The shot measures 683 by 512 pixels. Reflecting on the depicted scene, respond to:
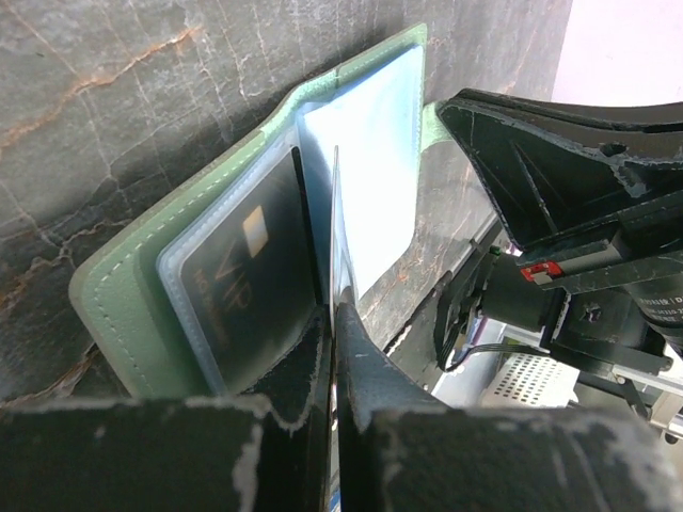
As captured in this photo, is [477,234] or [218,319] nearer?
[218,319]

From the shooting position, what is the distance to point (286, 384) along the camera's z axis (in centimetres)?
8.5

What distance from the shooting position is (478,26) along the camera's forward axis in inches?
10.25

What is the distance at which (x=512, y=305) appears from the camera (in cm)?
39.4

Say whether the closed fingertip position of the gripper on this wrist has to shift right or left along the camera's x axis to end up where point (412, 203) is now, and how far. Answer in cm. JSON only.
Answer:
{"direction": "right", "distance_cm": 3.5}

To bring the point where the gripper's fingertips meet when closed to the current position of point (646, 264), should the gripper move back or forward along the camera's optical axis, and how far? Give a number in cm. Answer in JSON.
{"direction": "forward", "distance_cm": 2.7}

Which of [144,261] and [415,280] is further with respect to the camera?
[415,280]

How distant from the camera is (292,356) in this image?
10.0 centimetres

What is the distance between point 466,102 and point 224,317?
0.157m

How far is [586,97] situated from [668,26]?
0.343 ft

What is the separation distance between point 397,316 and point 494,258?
0.170 metres

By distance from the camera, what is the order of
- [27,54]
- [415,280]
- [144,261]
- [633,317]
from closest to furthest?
1. [27,54]
2. [144,261]
3. [415,280]
4. [633,317]

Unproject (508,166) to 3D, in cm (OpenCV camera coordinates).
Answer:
(7.9, -4.2, 21.7)

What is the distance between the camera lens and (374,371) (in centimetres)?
9.0

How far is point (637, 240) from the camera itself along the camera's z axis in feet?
0.602

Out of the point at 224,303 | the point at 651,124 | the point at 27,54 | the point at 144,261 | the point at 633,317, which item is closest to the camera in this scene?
the point at 27,54

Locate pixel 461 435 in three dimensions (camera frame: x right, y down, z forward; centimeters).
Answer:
(0.8, 1.3, 3.2)

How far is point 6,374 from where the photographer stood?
0.084m

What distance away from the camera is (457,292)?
1.170ft

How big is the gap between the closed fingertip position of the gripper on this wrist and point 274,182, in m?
0.048

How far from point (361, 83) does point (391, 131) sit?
3.0 centimetres

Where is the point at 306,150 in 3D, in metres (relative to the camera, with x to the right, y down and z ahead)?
(-0.010, -0.031, 0.135)

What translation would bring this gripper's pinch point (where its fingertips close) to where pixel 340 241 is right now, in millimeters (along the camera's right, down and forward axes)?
(2, -24, 8)

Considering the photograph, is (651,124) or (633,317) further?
(633,317)

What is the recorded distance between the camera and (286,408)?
0.236ft

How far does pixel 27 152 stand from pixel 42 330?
0.111ft

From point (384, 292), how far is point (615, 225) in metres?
0.110
